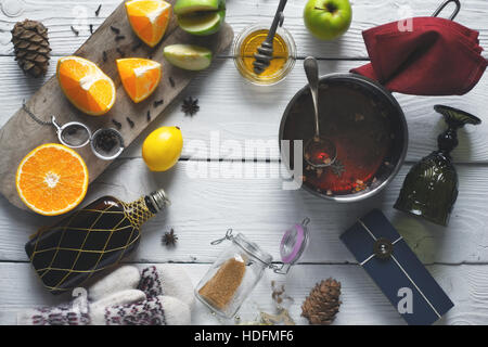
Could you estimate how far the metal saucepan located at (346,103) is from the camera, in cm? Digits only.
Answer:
76.1
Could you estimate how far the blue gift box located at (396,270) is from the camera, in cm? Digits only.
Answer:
78.8
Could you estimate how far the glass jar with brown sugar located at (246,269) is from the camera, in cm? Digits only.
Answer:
79.3
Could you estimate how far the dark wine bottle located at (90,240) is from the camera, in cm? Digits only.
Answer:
76.9
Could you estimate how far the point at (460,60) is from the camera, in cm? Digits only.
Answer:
72.7
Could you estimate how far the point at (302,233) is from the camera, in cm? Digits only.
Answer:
78.2
